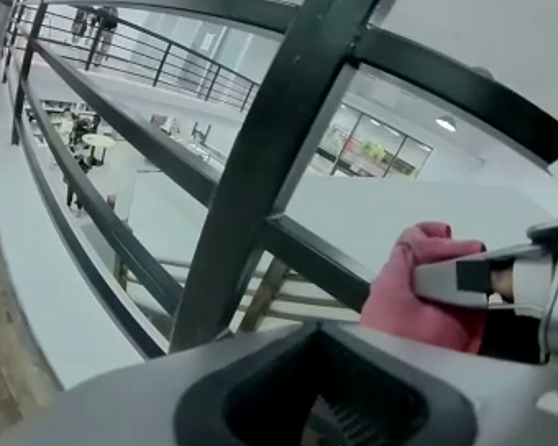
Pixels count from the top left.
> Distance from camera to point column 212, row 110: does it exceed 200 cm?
yes
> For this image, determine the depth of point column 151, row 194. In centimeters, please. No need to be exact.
It's 254 cm away.
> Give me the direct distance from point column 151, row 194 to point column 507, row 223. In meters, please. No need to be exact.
Around 3.08 m.
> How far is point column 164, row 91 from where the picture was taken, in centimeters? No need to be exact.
I'd say 366 cm.
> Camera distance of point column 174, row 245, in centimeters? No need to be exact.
That's 245 cm.
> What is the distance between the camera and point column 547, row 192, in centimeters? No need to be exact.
Around 186 cm.
